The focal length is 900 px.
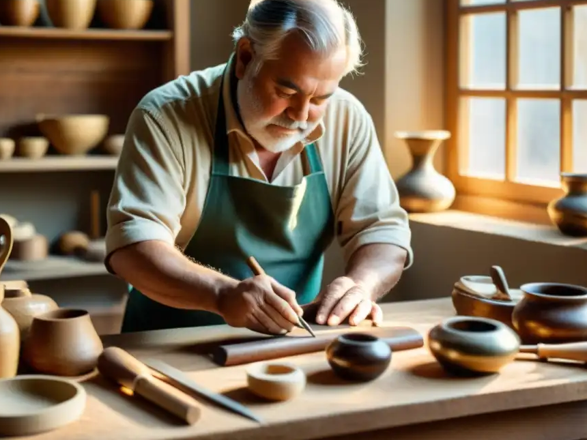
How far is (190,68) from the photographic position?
416 centimetres

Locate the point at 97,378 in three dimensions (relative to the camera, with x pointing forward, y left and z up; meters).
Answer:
(1.72, 0.37, -0.30)

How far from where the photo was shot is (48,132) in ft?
12.6

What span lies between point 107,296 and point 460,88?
1.89 meters

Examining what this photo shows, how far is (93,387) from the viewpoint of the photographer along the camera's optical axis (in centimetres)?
167

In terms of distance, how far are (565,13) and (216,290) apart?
1.80m

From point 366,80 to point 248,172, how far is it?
1505mm

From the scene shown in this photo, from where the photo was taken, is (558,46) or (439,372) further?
(558,46)

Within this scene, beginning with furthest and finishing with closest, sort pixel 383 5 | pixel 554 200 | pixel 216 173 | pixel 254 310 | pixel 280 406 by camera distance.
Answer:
pixel 383 5
pixel 554 200
pixel 216 173
pixel 254 310
pixel 280 406

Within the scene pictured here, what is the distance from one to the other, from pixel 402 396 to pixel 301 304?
82cm

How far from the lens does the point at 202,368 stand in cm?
177

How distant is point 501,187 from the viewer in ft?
11.4

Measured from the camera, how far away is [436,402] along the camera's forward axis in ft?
5.15

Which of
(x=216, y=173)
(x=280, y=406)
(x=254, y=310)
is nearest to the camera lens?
(x=280, y=406)

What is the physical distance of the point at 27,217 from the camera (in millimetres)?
4083

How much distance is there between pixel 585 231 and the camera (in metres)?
2.83

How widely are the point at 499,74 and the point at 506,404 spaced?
216 centimetres

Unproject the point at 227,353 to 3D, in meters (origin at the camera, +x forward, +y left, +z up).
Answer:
(1.78, 0.13, -0.26)

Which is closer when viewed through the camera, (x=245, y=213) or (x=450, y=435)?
(x=450, y=435)

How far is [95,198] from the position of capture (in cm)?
404

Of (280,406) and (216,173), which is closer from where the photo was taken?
(280,406)

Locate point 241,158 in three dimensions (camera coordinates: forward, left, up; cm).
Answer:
(241, 14, 16)

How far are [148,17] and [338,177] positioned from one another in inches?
69.7
